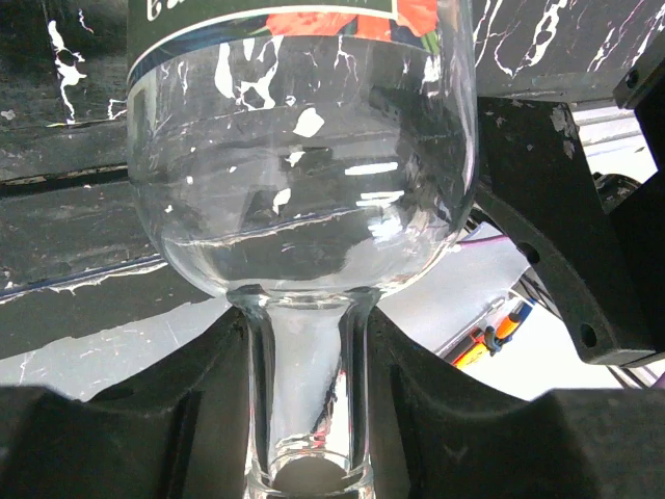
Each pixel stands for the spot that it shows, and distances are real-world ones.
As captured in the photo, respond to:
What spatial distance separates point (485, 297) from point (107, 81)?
626 millimetres

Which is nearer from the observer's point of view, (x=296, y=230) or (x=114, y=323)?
(x=296, y=230)

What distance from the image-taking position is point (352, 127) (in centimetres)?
8.9

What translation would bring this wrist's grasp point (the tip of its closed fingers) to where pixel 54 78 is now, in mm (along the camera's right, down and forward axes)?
(-109, -91, 35)

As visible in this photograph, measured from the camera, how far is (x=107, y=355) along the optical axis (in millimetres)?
321

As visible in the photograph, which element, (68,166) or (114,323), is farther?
(114,323)

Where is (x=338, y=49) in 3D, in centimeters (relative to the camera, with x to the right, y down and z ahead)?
(0.1, -3.8, 8.5)

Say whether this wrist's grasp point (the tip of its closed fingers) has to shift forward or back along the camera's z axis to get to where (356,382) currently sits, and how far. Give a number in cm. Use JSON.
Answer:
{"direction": "back", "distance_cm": 3.4}

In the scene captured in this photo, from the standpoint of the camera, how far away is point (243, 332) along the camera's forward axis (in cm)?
11.3

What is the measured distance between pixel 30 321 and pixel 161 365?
0.229 m

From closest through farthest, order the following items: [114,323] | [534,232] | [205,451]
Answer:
[205,451] → [534,232] → [114,323]

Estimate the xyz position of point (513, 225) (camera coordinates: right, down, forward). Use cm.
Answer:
(6.2, -0.8, 15.7)

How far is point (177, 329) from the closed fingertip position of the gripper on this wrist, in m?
0.228

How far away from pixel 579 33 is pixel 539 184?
0.279 m

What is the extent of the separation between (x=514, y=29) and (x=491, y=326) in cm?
59.8

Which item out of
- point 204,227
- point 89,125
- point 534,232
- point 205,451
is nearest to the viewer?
point 205,451

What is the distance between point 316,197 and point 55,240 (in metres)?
0.211

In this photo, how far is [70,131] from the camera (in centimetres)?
20.5

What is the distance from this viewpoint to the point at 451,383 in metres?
0.080

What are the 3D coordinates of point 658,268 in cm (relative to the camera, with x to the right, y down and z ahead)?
(9.6, 0.6, 13.5)

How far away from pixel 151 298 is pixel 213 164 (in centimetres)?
24.3

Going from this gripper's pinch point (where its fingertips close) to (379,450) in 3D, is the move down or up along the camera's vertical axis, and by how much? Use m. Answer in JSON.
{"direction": "down", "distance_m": 0.023}

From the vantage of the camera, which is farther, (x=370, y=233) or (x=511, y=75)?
(x=511, y=75)

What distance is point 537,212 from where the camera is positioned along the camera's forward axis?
0.152 metres

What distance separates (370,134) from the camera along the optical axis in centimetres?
9.0

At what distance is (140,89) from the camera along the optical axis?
9.6 centimetres

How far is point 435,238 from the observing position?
0.106 m
